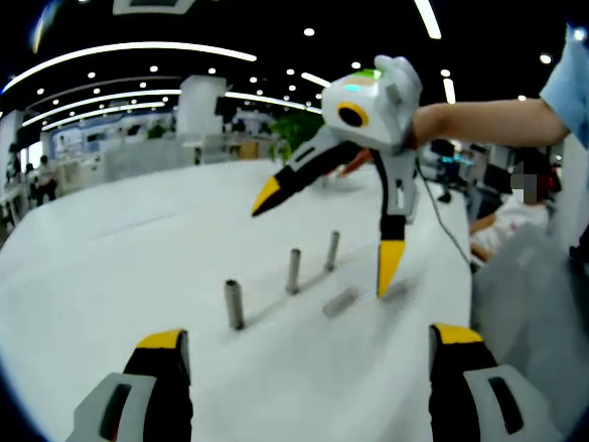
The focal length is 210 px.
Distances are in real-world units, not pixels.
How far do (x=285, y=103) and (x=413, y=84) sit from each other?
6271 millimetres

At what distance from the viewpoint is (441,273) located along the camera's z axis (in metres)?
0.304

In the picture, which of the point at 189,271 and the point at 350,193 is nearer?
the point at 189,271

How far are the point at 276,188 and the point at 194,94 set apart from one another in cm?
501.6

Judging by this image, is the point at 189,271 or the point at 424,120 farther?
the point at 189,271

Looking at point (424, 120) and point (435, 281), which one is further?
point (435, 281)

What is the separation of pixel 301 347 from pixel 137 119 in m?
5.786

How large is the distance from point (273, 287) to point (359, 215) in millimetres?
344

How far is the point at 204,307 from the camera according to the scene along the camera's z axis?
21.0cm

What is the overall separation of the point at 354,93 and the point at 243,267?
0.822 feet

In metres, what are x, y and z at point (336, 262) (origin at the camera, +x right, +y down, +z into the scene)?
(0.065, 0.063, 0.320)

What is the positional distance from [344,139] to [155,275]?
28.9 centimetres

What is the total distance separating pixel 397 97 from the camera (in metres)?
0.136

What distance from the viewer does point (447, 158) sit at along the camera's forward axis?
12.094 feet

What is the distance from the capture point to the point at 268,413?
0.367 ft

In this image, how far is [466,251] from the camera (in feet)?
1.279

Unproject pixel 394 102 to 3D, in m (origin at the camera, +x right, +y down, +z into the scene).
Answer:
(0.076, -0.094, 0.136)

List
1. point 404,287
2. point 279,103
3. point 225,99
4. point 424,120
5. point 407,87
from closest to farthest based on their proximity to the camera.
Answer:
point 407,87 < point 424,120 < point 404,287 < point 225,99 < point 279,103

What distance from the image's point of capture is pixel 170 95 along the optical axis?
13.364 feet

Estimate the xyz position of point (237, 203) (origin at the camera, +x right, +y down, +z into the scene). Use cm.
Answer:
(-14.4, -4.4, 52.3)

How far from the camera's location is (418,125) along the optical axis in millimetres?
192

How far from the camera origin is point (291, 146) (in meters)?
0.691

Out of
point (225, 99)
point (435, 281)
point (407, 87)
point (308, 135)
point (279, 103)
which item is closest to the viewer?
point (407, 87)
